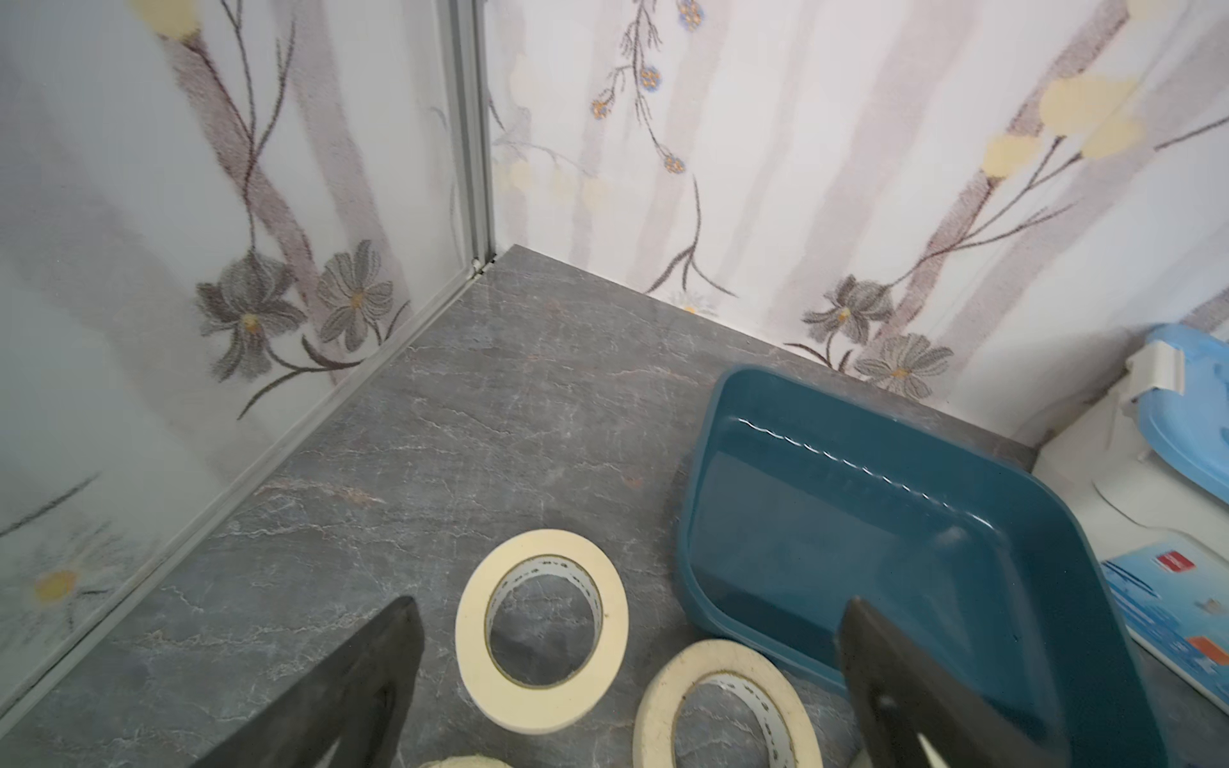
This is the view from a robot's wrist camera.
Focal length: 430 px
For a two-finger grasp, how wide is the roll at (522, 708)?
~11.4 centimetres.

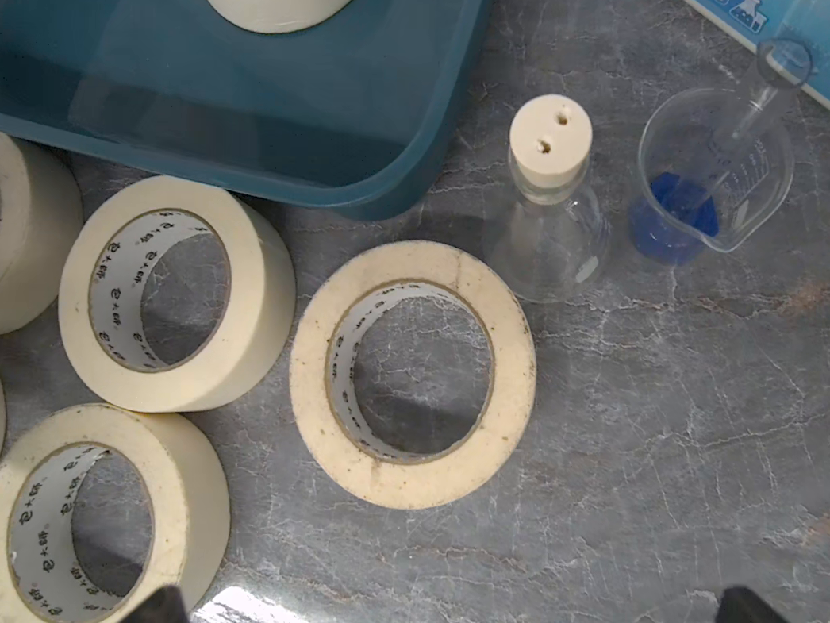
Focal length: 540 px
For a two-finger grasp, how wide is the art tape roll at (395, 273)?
~11.6 centimetres.

